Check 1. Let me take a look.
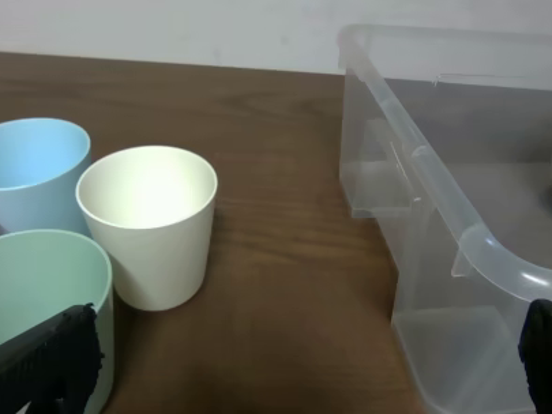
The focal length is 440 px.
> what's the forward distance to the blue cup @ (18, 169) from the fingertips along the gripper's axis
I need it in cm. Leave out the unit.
19.5
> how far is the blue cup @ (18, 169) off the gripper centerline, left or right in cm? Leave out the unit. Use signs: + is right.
-19.1
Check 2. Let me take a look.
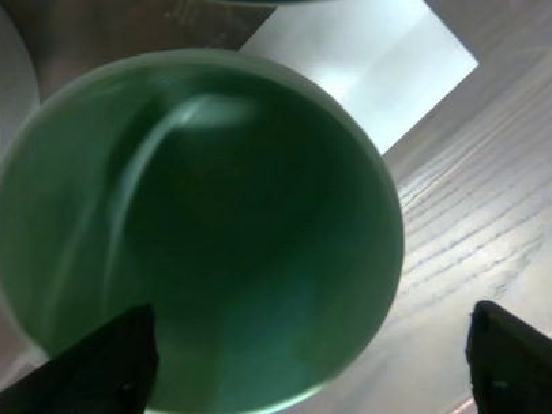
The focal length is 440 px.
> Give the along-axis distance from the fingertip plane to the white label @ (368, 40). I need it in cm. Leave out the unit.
10.9
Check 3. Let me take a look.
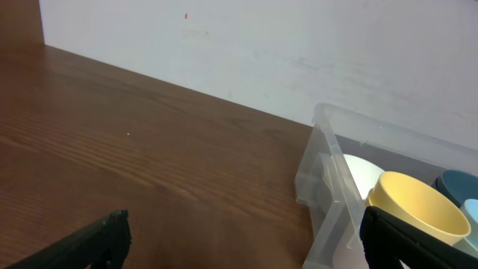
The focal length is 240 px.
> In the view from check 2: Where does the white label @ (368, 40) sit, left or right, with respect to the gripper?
right
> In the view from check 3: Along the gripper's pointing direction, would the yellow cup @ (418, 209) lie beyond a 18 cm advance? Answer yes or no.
no
